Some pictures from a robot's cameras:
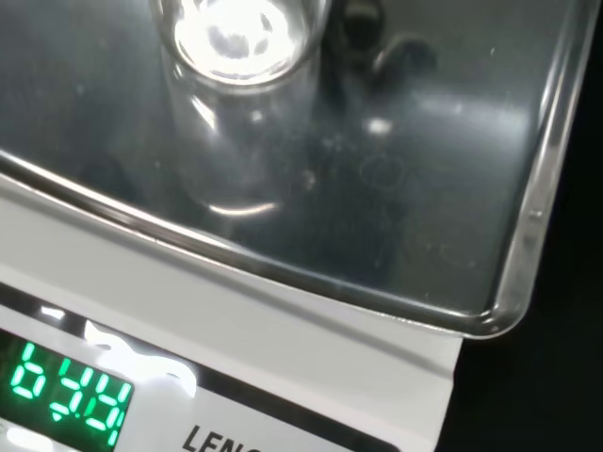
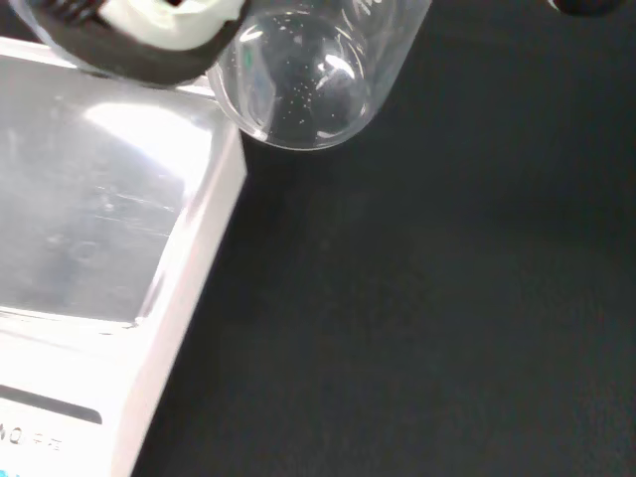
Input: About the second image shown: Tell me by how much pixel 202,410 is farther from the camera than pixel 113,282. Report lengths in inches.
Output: 1.9 inches.
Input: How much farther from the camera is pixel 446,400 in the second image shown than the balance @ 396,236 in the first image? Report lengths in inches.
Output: 7.3 inches.
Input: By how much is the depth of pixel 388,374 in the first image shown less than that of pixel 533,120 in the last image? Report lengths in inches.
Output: 11.0 inches.
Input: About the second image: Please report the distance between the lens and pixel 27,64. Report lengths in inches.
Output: 13.9 inches.
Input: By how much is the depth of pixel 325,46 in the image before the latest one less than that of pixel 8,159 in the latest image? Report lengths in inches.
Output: 5.7 inches.
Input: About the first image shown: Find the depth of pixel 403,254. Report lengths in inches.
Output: 6.1 inches.
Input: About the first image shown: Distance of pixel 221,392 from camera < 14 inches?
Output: Yes.
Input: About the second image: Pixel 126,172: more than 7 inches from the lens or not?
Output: Yes.
